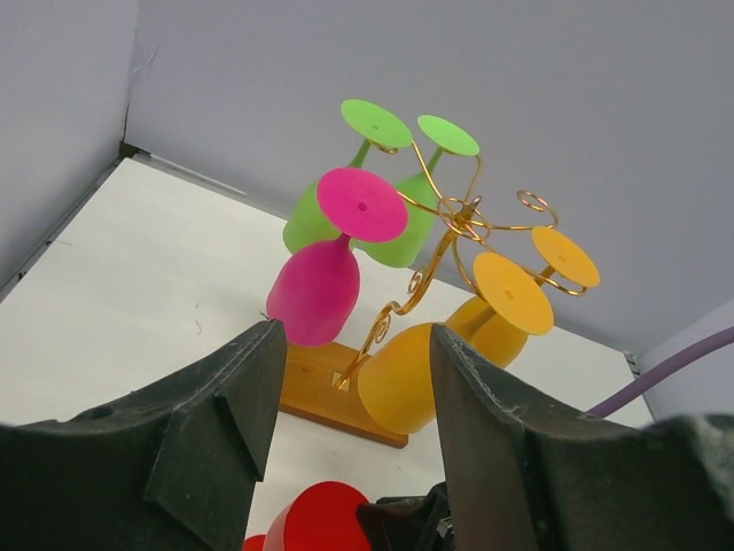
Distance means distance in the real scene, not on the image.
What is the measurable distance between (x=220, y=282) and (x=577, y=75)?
598mm

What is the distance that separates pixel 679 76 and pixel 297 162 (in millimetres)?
591

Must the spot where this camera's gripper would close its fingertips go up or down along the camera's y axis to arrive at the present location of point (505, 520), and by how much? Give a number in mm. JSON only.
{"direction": "down", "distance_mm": 20}

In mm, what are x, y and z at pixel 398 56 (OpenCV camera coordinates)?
(38, -319, 638)

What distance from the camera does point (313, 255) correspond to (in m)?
0.39

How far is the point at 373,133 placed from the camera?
0.41 m

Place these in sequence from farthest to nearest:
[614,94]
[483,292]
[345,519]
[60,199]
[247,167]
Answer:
[247,167], [614,94], [60,199], [345,519], [483,292]

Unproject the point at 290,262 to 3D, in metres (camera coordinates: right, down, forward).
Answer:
(-0.073, -0.016, 0.407)

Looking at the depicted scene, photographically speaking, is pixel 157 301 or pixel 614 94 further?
pixel 614 94

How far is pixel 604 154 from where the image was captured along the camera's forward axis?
0.72m

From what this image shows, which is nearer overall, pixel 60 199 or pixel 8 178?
pixel 8 178

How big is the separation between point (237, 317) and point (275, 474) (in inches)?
8.70

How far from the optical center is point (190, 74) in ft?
2.21

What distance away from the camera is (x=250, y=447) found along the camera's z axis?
0.346 ft

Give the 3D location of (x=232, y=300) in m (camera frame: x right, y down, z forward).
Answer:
(-0.201, 0.029, 0.644)

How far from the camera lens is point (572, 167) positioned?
0.74 metres

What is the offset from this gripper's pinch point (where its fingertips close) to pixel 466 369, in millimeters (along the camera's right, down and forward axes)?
(25, 4, -50)

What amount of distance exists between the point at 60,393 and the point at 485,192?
0.68 m

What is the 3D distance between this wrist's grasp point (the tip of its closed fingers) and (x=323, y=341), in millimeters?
298

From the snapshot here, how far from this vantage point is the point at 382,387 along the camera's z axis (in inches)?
15.49

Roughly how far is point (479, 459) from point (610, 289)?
98.7 cm

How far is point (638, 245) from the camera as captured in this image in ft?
2.79

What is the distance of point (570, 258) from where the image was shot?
1.341ft

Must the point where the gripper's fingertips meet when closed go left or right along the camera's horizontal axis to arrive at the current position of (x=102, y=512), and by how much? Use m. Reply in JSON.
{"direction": "left", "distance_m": 0.029}

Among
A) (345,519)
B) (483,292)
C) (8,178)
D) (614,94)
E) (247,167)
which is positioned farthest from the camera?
(247,167)

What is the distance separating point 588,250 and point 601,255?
2.9 centimetres

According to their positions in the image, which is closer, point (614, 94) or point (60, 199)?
point (60, 199)
